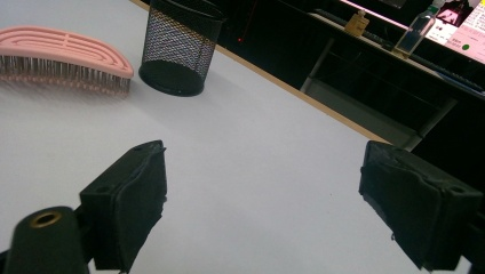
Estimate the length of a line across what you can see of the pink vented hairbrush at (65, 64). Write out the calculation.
Real span: about 5.3 cm
Edge pixels: (63, 85), (69, 32)
Apparent span = sqrt((69 - 63)^2 + (85 - 32)^2) = 53 px
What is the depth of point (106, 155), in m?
0.192
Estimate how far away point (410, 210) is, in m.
0.071
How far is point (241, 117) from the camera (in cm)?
31.6
